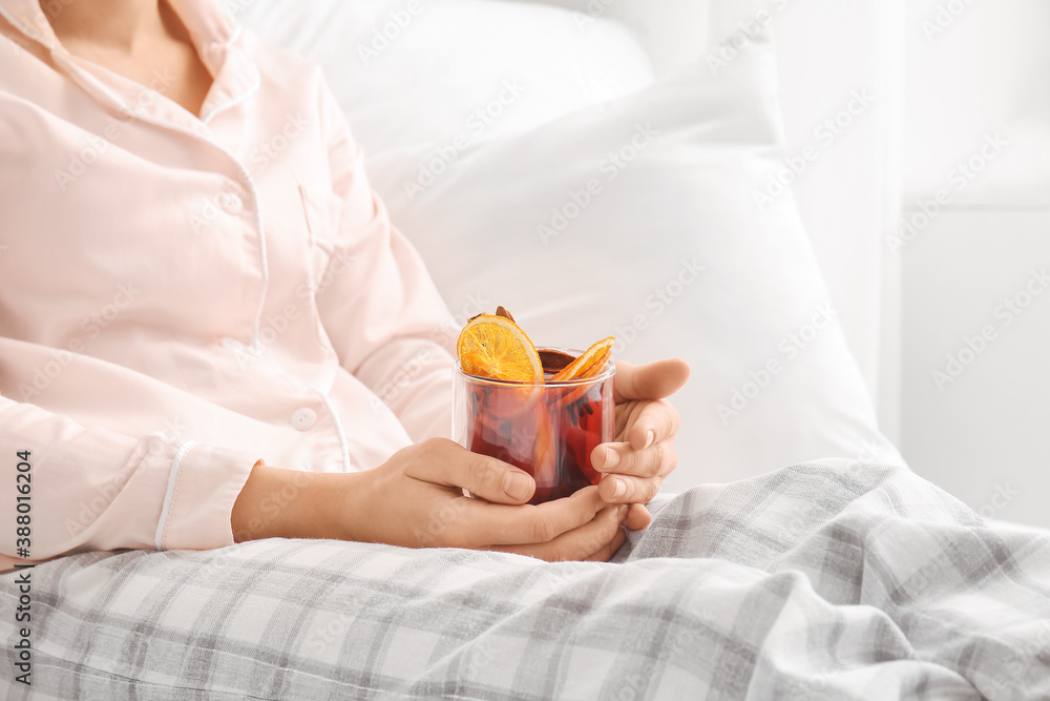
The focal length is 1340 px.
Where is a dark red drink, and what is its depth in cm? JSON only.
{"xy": [539, 426], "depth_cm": 69.5}
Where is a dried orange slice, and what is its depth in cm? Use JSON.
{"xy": [498, 350], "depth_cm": 69.5}
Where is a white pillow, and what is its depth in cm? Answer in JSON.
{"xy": [654, 262], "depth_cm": 98.0}
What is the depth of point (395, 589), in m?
0.654
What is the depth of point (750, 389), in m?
0.955
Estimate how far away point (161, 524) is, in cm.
71.9
